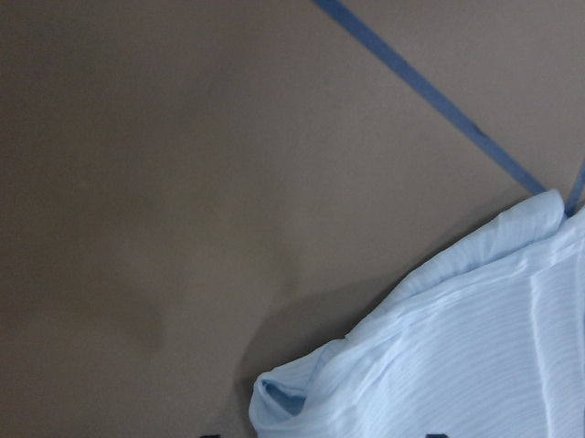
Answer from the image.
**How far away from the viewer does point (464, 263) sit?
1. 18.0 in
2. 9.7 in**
2

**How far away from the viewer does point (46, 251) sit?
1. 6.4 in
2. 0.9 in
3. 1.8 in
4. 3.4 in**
1

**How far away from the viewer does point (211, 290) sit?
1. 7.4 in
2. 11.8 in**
1

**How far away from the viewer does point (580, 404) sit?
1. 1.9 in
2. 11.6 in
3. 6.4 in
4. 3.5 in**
2

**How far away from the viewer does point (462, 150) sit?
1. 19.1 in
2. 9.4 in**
2

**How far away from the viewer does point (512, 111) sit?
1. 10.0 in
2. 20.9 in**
1

